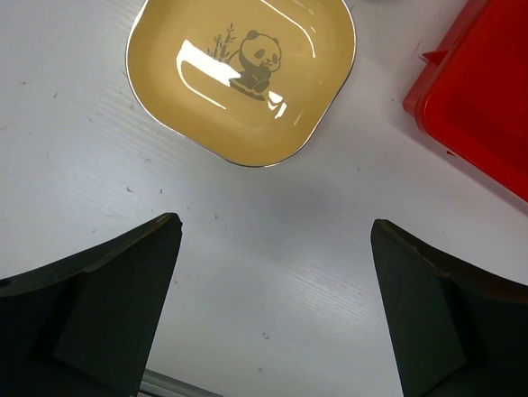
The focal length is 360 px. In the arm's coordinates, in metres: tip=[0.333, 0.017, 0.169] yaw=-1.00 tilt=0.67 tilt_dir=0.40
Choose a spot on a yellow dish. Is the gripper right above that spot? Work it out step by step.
Yellow dish: at (239, 54)
Going straight down, the gripper lands at: (259, 170)
Offset right in the picture ≈ -0.014 m
Offset up in the picture ≈ 0.085 m
Picture right, in the arm's axes = (cos(yaw), sin(yaw)) = (cos(-1.00), sin(-1.00)) = (0.540, -0.841)
Picture up, in the arm's axes = (-sin(yaw), cos(yaw)) = (0.841, 0.540)
Move = offset right × picture right + offset up × picture up = -0.014 × (0.540, -0.841) + 0.085 × (0.841, 0.540) = (0.064, 0.058) m
Goal = tip + move = (0.333, 0.017) + (0.064, 0.058) = (0.397, 0.075) m
Distance to move = √(0.064² + 0.058²) = 0.086 m
Lined up (within 0.02 m)? 0.086 ≥ 0.02, so no
